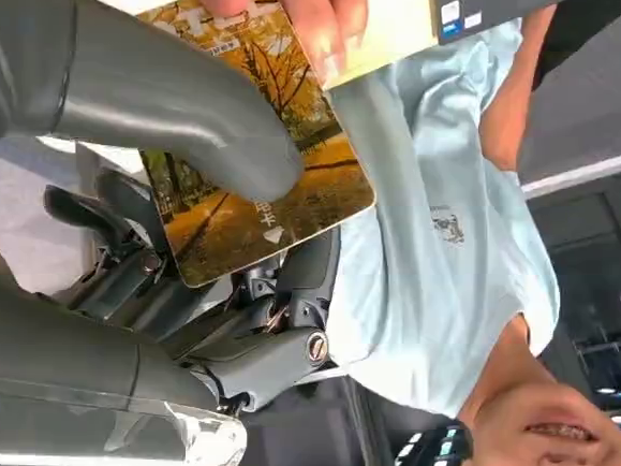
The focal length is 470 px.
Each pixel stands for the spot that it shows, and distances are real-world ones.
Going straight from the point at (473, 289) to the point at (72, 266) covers 2.65 m.
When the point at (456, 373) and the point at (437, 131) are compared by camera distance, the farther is the point at (437, 131).
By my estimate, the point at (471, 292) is 0.52 m from the camera.
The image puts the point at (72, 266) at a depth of 2.64 m.
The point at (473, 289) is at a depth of 0.52 m.
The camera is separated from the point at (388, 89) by 0.57 m.
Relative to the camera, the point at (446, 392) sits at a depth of 0.50 m.
